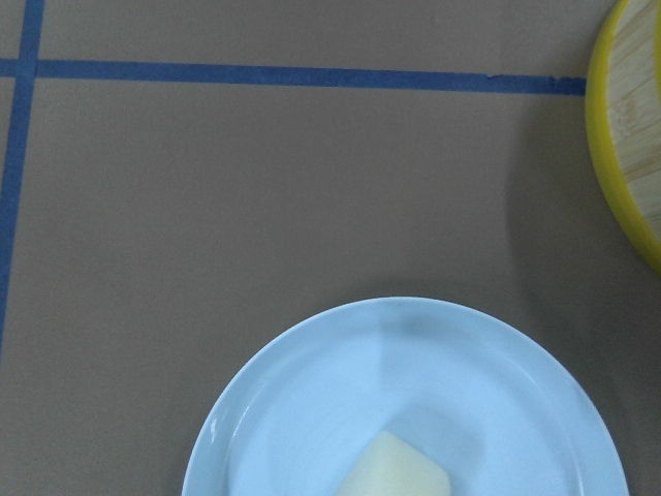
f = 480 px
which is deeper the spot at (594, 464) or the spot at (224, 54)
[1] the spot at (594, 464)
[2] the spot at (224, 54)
[2] the spot at (224, 54)

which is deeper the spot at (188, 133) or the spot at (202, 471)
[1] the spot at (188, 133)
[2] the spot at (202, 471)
[1] the spot at (188, 133)

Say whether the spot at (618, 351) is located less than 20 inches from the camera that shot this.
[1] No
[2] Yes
[2] Yes

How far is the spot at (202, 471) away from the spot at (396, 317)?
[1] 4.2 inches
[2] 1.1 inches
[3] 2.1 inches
[1] 4.2 inches

